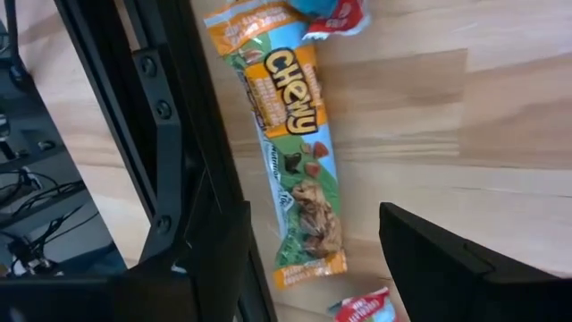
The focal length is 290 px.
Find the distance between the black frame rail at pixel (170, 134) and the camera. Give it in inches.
5.2 inches
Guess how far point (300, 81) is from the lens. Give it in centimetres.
11.0 centimetres
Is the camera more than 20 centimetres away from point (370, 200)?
no
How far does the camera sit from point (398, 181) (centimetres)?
12.3 centimetres
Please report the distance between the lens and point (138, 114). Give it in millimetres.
171 millimetres
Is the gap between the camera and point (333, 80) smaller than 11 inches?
yes
